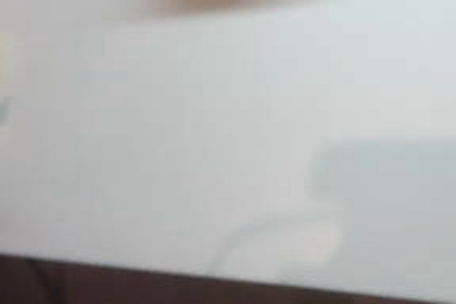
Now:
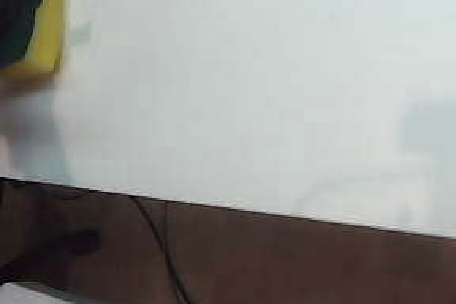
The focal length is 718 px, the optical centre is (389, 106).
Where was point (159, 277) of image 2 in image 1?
out of view
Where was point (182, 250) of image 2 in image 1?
out of view
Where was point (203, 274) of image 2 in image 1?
out of view
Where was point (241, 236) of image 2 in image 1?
[144, 294]
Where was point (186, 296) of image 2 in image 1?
out of view
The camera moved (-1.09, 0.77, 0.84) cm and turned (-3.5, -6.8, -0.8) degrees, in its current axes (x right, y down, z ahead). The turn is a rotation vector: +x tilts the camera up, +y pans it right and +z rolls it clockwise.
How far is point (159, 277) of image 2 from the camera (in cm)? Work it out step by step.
Same point in image 1: out of view, so can't triangulate
Depth ≈ 176.4 cm
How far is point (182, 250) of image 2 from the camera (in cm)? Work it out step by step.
Same point in image 1: out of view, so can't triangulate
Depth ≈ 172.3 cm
